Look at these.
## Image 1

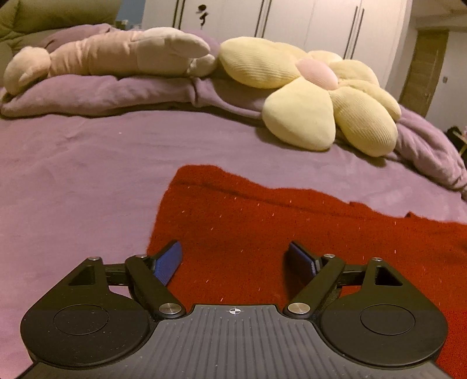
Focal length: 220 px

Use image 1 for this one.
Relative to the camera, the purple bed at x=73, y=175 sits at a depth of 226 millimeters.
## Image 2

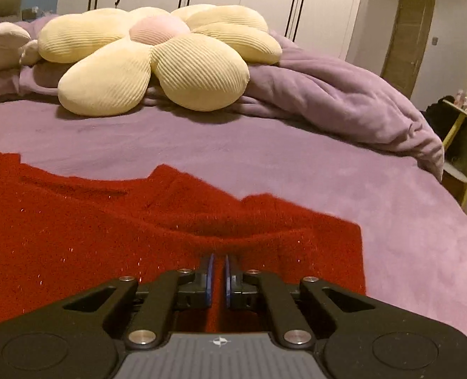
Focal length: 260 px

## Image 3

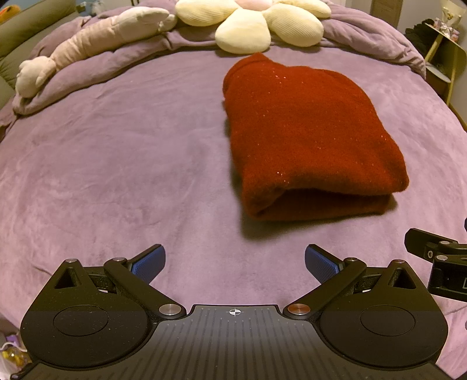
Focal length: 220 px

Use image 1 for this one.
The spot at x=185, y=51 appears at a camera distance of 380 millimeters.
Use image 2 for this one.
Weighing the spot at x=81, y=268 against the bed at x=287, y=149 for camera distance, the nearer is the spot at x=81, y=268.
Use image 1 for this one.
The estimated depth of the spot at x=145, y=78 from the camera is 409 millimeters.
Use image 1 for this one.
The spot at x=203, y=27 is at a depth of 1564 millimeters.
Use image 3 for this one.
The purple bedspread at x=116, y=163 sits 328 millimeters from the camera.
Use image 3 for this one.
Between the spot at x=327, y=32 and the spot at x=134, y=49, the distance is 621 millimeters.
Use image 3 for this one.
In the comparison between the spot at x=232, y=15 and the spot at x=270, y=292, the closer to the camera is the spot at x=270, y=292.
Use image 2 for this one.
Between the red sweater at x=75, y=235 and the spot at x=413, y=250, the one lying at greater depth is the spot at x=413, y=250.
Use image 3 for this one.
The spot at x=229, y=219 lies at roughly 261 millimeters from the camera.
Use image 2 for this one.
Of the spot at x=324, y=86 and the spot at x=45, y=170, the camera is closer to the spot at x=45, y=170.
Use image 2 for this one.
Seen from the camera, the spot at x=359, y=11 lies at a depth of 1426 millimeters.
